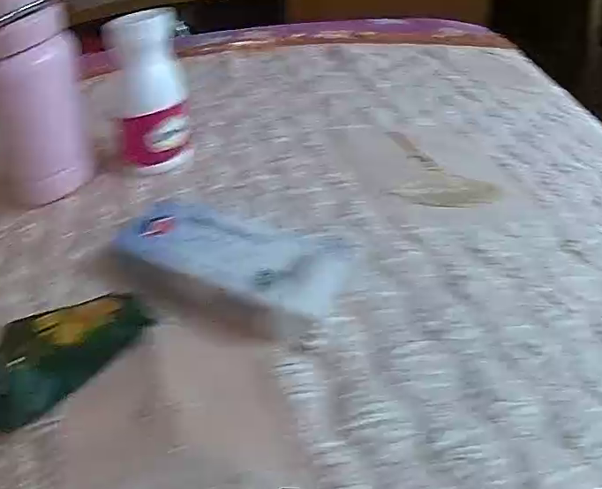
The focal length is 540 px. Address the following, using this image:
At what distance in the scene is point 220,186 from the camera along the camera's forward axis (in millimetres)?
352

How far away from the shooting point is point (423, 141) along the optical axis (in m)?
0.389

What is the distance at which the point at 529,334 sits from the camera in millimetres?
235

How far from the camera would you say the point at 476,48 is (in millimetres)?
581

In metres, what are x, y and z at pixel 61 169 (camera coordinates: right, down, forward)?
(-0.169, -0.059, 0.352)

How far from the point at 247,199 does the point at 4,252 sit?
0.546ft

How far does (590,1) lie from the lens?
1.113m

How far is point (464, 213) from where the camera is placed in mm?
315

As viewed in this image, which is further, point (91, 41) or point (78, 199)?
point (91, 41)

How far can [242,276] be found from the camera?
24.6cm

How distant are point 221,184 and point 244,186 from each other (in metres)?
0.017

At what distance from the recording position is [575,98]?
123.8 centimetres

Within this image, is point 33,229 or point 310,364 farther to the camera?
point 33,229

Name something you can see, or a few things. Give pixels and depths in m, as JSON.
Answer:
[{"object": "pale flat packet", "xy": [242, 274], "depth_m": 0.248}, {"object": "pink quilted bed", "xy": [489, 331], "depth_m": 0.238}, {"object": "green wrapper", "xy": [61, 357], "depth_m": 0.222}, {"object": "pink flask", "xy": [34, 84], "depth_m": 0.311}]

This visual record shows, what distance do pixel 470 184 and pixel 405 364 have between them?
0.159 metres

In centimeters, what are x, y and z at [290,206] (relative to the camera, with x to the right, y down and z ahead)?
(-0.7, -2.3, 32.7)

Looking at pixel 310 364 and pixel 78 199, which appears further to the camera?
pixel 78 199

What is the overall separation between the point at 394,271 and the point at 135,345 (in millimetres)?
134
